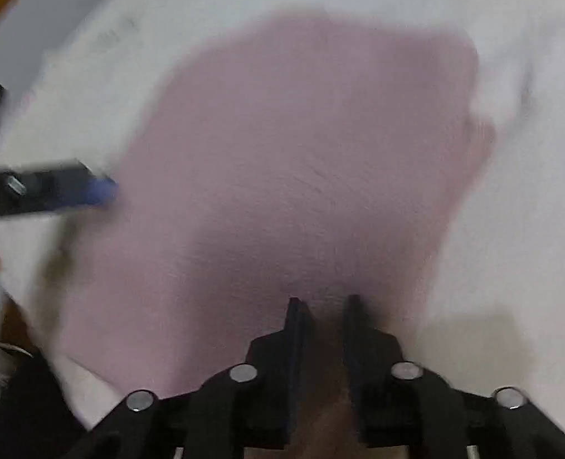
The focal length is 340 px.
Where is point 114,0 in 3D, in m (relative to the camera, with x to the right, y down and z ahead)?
(-0.461, -0.582, 0.664)

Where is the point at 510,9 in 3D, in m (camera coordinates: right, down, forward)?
(0.183, -0.184, 0.192)

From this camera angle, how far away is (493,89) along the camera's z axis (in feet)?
0.564

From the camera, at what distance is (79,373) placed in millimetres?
269

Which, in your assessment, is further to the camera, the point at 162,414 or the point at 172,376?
the point at 172,376

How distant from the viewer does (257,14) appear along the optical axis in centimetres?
34.1

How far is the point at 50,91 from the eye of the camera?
0.555 m

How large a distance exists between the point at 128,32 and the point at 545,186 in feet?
2.135

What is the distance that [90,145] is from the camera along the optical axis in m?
0.372

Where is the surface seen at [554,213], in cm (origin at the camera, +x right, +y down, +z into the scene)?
(13.1, -0.7, 12.8)

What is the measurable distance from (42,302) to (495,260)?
1.413ft

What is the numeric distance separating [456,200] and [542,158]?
0.058 m

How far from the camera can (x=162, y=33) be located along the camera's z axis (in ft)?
1.405

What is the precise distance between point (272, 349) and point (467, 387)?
0.094 m

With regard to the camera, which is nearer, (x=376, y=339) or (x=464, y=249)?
(x=376, y=339)

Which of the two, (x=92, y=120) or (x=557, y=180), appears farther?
(x=92, y=120)

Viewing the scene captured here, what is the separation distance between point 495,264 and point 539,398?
0.223 ft

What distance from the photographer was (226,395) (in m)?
0.073

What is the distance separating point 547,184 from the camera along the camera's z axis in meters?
0.135

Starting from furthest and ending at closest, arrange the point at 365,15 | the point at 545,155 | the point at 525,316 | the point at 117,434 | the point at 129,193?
the point at 365,15
the point at 129,193
the point at 545,155
the point at 525,316
the point at 117,434

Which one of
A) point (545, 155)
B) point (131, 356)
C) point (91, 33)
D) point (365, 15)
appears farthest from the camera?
point (91, 33)

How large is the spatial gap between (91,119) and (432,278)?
46.2 centimetres

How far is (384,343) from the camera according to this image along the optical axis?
0.094 meters
